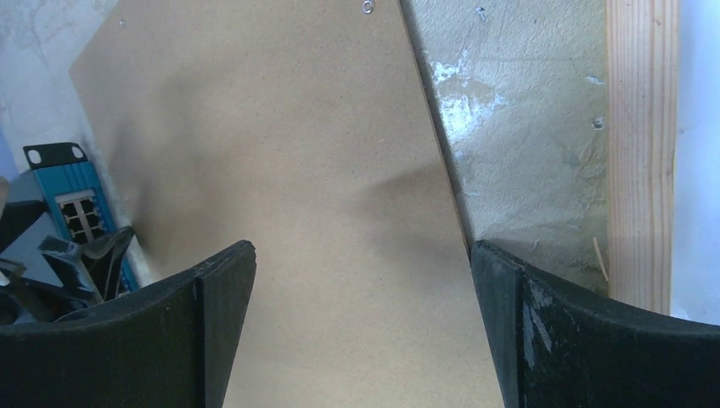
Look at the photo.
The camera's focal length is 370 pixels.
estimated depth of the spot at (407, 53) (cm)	14.4
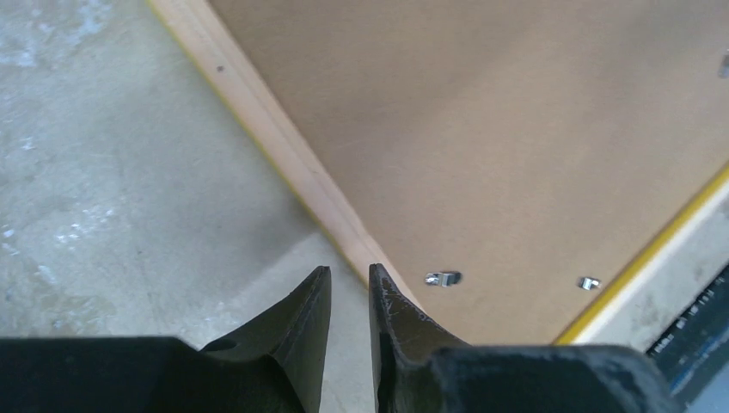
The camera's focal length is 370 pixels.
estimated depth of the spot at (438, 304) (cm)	20.8
